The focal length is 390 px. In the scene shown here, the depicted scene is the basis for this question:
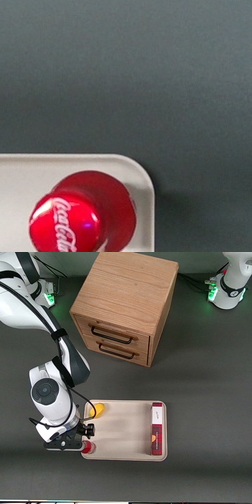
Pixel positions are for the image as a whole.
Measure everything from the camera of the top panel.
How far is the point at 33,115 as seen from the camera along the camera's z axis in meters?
0.33

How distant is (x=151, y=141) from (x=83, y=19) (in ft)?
0.41

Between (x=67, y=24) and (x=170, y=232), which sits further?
(x=67, y=24)

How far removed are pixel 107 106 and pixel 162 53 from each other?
6.7cm

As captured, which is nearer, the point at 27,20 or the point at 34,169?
the point at 34,169

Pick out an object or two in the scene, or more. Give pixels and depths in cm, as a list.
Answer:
- coke bottle [80,218]: 14.5 cm

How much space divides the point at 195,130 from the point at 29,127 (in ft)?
0.47

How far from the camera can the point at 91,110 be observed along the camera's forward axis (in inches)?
13.07

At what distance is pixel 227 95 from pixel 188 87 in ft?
0.11

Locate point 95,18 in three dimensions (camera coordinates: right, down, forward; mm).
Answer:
(-27, -94, 349)

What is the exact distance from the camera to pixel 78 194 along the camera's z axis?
14.9cm

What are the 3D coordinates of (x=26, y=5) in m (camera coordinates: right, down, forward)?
(-0.089, -0.106, 0.351)

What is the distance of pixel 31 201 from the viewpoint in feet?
1.03

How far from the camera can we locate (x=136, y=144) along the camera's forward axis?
32.7 cm

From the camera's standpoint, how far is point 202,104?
33.4 centimetres

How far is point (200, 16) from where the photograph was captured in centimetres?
35.1

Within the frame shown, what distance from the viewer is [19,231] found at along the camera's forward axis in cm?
30.9
